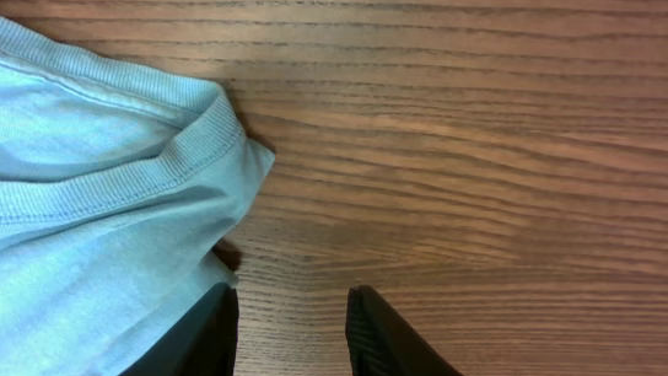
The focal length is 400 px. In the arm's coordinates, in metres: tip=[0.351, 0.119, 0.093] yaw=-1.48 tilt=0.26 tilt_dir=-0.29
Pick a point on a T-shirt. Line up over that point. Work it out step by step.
T-shirt: pixel (86, 167)
Where the gripper would land: (271, 192)
Gap right in the image ≈ -0.082 m
Gap up in the image ≈ 0.015 m
Image right, in the arm's axes = (cos(yaw), sin(yaw)) = (cos(-1.48), sin(-1.48)) = (0.091, -0.996)
Image up, in the arm's axes = (-sin(yaw), cos(yaw)) = (0.996, 0.091)
Move = gap right × image right + gap up × image up = -0.082 × (0.091, -0.996) + 0.015 × (0.996, 0.091) = (0.007, 0.083) m
New position = tip + move = (0.351, 0.119) + (0.007, 0.083) = (0.358, 0.202) m
Distance to move = √(0.007² + 0.083²) = 0.083 m
Already lined up (within 0.02 m)? 0.083 ≥ 0.02, so no
